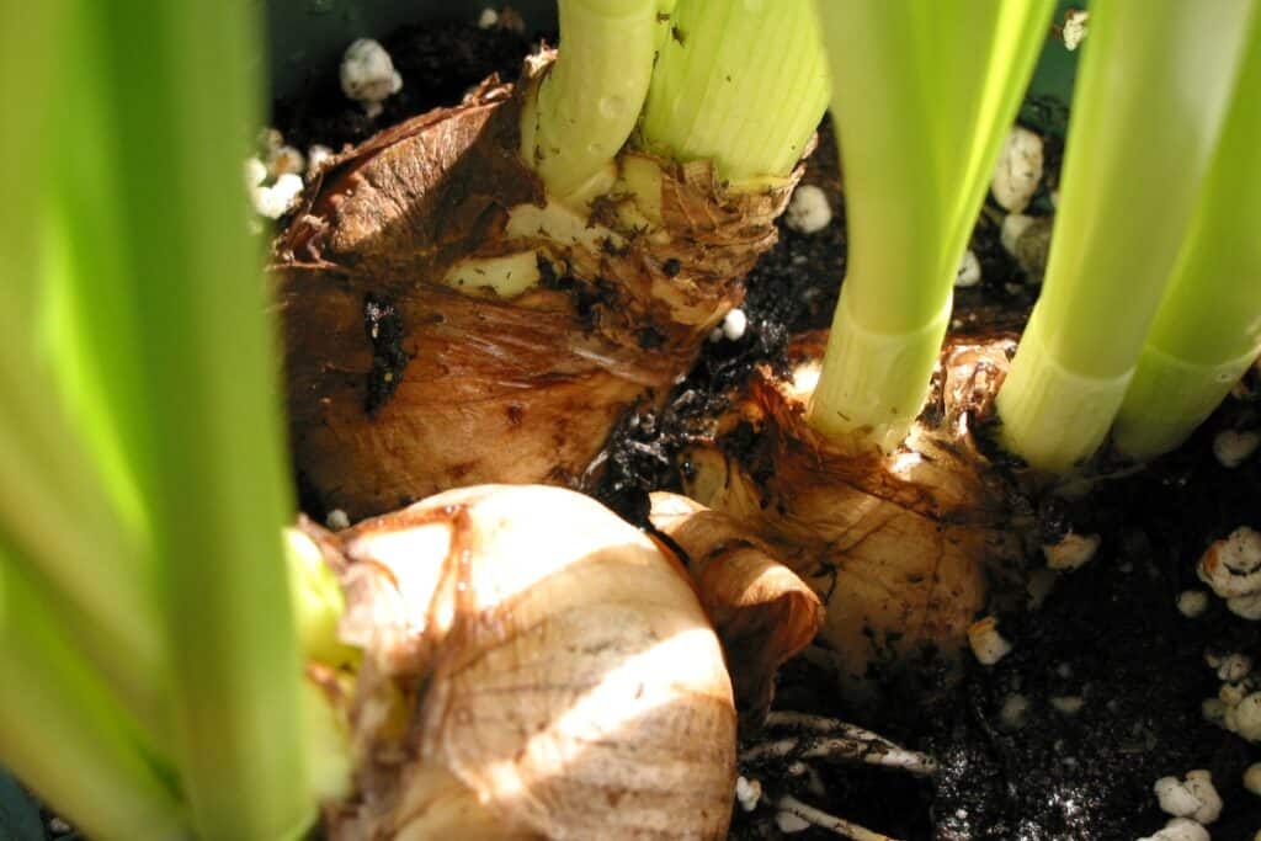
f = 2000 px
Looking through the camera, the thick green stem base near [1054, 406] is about 0.185 meters away.
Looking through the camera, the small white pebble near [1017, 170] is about 0.238 meters away.
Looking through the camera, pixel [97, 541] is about 0.141 meters away.
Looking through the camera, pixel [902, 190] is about 0.163 meters away.
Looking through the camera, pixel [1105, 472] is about 0.196 meters away.
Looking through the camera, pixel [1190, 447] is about 0.198 meters away.
